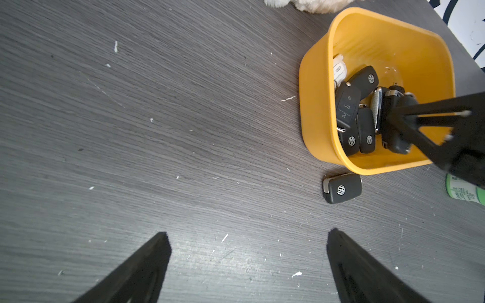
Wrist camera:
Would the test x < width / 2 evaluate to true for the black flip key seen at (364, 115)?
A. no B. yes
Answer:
A.
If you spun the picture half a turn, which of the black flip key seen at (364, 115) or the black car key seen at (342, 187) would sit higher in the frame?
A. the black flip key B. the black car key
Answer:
B.
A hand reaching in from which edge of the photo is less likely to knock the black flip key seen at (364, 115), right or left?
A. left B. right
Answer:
A.
